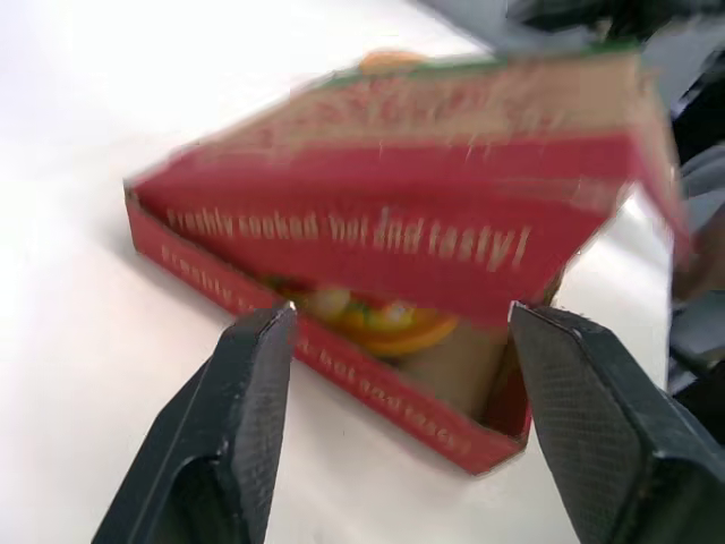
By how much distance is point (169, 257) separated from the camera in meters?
0.234

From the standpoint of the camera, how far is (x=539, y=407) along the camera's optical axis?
0.089 meters

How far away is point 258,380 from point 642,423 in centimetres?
5.5

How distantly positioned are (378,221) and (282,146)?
0.070m

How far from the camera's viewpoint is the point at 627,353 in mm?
70

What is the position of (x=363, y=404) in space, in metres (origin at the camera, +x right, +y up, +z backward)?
(0.000, -0.067, -0.225)

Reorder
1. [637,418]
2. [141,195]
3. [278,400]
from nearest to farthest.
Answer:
[637,418] < [278,400] < [141,195]

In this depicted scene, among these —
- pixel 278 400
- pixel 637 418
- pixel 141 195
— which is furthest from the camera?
pixel 141 195

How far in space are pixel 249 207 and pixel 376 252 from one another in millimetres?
62

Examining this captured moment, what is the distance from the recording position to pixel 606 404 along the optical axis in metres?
0.063

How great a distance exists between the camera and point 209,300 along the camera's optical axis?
0.792 feet

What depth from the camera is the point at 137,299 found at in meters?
0.230

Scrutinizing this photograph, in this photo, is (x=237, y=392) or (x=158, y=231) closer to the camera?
(x=237, y=392)

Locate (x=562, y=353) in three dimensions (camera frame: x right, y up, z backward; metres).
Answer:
(0.035, -0.014, -0.078)

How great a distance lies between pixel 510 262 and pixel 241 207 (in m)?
0.116

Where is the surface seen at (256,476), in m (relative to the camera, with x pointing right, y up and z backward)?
(-0.016, -0.031, -0.066)

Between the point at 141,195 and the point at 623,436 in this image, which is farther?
the point at 141,195

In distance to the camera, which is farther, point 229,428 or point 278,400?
point 278,400

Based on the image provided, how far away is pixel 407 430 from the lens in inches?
8.61

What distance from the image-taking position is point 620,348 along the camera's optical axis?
7.1 centimetres

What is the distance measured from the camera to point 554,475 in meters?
0.082

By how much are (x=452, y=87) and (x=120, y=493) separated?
19.5cm
